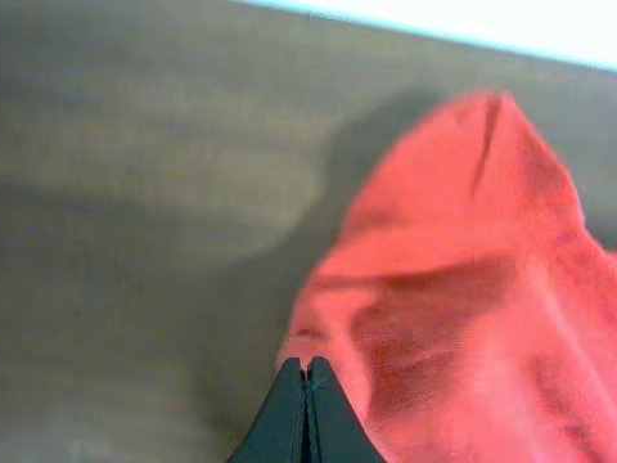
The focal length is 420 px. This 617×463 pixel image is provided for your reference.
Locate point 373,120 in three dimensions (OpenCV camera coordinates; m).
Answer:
(0.034, -0.059, 0.221)

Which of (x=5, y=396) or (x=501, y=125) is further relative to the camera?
(x=501, y=125)

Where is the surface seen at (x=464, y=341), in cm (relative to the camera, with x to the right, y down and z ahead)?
(6.1, 4.3, 16.2)

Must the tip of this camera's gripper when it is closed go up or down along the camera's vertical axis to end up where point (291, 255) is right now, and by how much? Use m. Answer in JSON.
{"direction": "up", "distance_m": 0.023}

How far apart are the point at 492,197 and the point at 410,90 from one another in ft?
0.263

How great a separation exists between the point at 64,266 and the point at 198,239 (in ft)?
0.181

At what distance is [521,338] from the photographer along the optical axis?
0.542 feet

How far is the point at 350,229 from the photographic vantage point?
0.185m

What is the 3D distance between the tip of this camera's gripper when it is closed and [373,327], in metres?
0.075

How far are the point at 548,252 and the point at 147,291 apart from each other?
0.175 meters

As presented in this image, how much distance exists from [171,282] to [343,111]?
123 mm

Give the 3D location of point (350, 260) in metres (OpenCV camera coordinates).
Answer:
(0.018, 0.012, 0.175)

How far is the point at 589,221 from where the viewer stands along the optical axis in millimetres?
205

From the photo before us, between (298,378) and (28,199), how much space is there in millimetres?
166

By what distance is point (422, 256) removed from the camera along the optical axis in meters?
0.179

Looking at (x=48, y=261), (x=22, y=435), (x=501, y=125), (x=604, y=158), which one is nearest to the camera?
(x=22, y=435)

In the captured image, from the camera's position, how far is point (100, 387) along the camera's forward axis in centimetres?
15.5

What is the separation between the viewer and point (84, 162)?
195 millimetres

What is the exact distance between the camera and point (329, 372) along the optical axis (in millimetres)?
83

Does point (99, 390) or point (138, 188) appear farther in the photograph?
point (138, 188)

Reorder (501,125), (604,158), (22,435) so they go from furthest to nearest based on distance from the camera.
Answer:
(604,158) > (501,125) > (22,435)

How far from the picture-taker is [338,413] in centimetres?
6.7

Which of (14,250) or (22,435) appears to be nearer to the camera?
(22,435)

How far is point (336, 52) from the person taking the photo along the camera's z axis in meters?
0.240

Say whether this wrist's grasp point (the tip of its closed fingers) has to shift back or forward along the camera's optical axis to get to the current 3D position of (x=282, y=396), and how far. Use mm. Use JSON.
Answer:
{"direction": "back", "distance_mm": 22}

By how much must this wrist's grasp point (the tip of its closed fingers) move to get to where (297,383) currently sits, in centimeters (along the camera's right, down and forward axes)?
(-0.2, -0.5, -1.6)

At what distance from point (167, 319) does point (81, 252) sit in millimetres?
48
